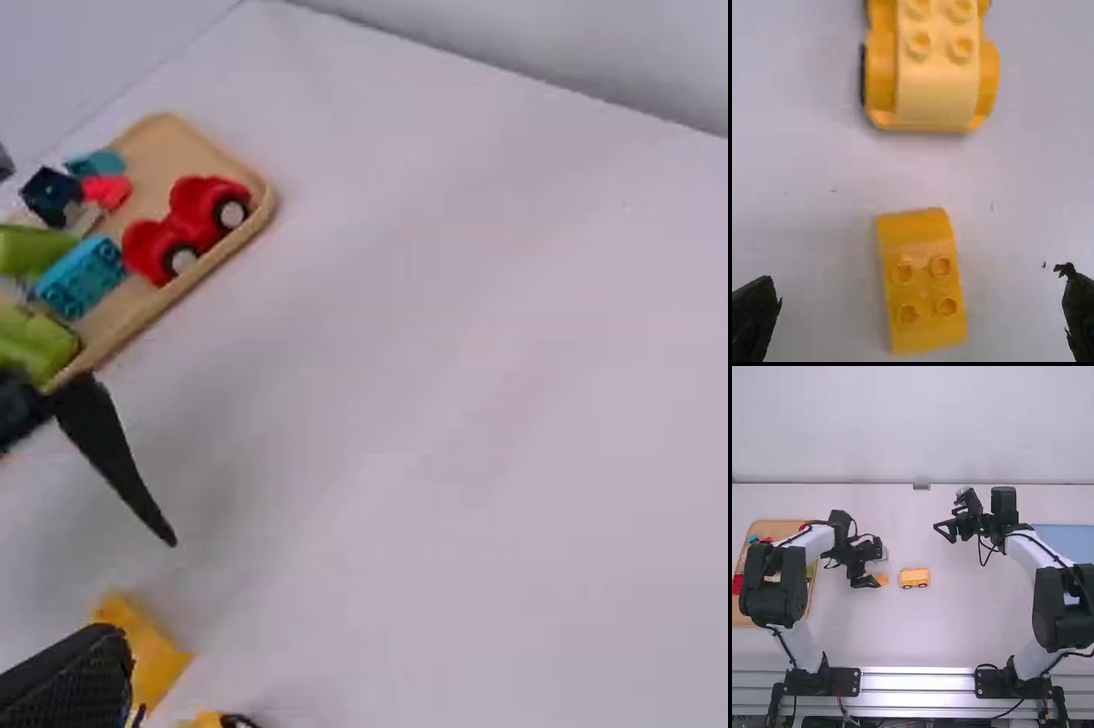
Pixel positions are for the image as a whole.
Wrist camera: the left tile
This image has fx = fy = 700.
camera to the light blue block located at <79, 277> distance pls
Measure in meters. Roughly 0.497 m
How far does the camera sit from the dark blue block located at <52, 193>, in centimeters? Roughly 54.1 cm
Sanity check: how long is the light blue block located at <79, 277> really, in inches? Roughly 2.5 in
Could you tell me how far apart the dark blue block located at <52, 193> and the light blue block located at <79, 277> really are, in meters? Roughly 0.097 m
